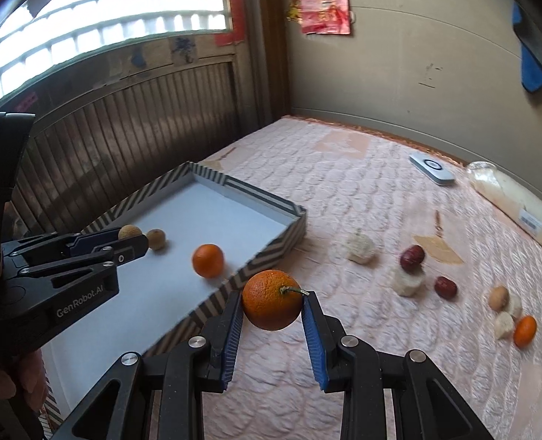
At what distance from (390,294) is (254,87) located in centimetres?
69.4

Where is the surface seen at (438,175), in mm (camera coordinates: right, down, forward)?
(293, -86, 318)

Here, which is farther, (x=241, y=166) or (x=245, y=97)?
(x=245, y=97)

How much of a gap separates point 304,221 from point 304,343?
118mm

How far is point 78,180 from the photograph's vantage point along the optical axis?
30.7 centimetres

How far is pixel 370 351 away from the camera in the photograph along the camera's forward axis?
63 mm

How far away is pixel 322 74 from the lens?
0.636 m

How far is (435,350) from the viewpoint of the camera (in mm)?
133

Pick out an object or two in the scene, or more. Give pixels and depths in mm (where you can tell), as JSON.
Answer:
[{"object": "longan", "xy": [498, 298]}, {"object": "pink quilt", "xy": [340, 185], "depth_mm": 322}, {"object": "small orange", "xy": [525, 331]}]

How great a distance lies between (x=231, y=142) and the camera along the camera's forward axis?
2.149 ft

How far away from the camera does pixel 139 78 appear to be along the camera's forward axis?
33.7cm

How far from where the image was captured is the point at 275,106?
0.716 m

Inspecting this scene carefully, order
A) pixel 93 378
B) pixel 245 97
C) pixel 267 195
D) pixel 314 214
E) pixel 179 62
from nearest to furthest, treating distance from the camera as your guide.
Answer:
1. pixel 93 378
2. pixel 267 195
3. pixel 314 214
4. pixel 179 62
5. pixel 245 97

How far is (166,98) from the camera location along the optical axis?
1.379 ft

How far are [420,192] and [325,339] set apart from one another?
1.085 feet

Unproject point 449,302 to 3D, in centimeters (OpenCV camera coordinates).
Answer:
(17.9, 7.7, 16.5)

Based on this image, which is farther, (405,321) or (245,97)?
(245,97)

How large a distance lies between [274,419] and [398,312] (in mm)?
137
